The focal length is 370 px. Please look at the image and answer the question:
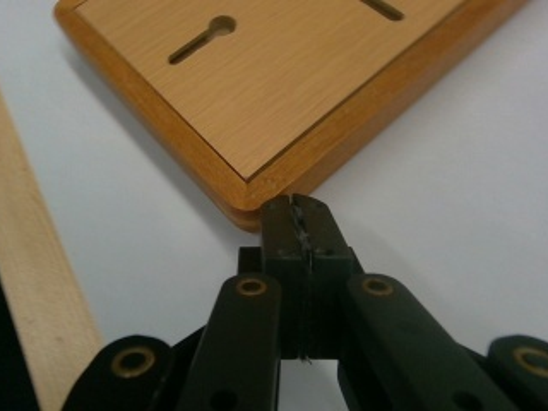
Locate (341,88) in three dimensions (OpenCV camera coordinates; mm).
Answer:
(25, -43, 139)

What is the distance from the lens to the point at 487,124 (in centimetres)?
13.7

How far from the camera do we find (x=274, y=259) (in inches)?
3.06

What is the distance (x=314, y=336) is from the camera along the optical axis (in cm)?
7.9

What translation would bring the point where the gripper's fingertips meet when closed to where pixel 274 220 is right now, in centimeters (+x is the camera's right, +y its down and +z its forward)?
(-0.4, -0.3, -2.1)

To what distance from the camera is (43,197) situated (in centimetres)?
13.5

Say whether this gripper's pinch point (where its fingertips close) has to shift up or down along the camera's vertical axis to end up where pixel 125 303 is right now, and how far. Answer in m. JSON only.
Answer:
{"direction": "down", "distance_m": 0.026}

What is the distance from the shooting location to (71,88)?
15.3 cm

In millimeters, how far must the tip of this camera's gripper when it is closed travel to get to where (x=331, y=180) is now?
33

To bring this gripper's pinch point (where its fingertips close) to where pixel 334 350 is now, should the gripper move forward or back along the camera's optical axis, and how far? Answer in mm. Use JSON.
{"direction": "back", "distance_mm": 34}

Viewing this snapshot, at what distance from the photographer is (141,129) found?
14.7 cm

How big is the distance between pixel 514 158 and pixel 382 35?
0.219 ft

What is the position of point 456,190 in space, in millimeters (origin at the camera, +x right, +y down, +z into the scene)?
(62, -5, 128)

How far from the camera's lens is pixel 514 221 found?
0.406 feet

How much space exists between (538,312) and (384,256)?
47 millimetres

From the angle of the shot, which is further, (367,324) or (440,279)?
(440,279)

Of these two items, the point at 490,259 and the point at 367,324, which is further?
the point at 490,259

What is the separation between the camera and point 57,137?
5.64 inches

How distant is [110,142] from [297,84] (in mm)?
75

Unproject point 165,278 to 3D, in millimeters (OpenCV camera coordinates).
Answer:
(-36, 24, 123)

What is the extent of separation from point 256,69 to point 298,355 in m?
0.100

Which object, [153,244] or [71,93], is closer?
[153,244]

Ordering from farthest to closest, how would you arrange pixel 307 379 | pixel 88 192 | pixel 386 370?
pixel 88 192
pixel 307 379
pixel 386 370

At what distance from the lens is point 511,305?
115 millimetres

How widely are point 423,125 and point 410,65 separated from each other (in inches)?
0.90

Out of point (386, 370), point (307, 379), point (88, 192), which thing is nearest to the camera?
point (386, 370)

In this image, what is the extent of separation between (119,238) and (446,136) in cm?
12.2
